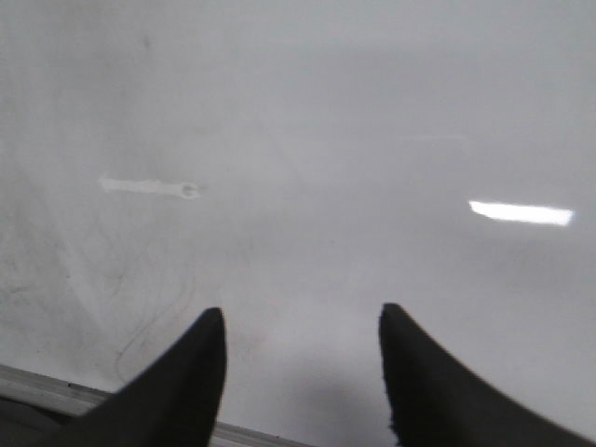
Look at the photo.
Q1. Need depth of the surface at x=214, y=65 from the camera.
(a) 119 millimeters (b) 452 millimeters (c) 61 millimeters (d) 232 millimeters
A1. d

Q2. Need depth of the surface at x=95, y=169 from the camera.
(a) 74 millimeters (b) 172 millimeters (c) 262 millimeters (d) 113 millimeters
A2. c

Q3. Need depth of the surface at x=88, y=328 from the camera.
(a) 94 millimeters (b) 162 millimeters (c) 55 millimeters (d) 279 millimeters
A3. d

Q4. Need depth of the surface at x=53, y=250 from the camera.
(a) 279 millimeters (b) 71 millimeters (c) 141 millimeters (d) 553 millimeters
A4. a

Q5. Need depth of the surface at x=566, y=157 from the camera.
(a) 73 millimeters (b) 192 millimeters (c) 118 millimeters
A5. b

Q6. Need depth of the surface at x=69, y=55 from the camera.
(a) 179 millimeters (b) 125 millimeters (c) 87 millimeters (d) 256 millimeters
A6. d

